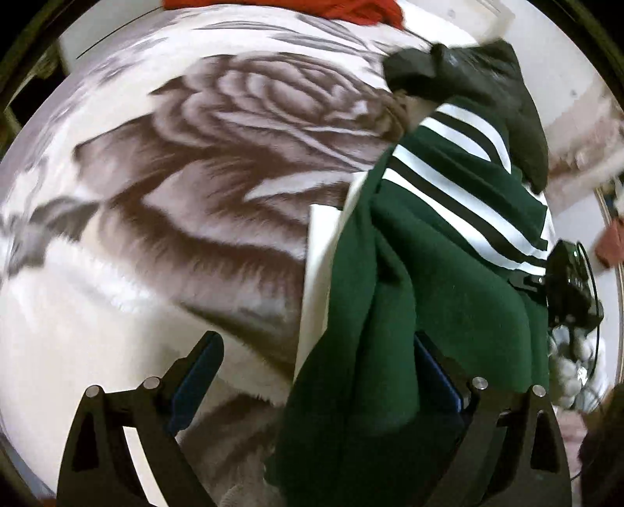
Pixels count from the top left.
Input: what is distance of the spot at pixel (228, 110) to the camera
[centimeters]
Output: 21.2 centimeters or so.
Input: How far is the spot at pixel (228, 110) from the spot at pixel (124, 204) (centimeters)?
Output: Around 15.0 centimeters, point to point.
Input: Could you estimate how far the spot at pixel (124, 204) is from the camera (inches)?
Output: Roughly 6.1 inches from the viewpoint.
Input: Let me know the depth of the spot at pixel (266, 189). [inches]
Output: Somewhere near 7.7 inches.
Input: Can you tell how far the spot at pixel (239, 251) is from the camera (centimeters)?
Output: Roughly 17.4 centimeters from the viewpoint.
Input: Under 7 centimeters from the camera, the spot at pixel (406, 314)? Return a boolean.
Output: False
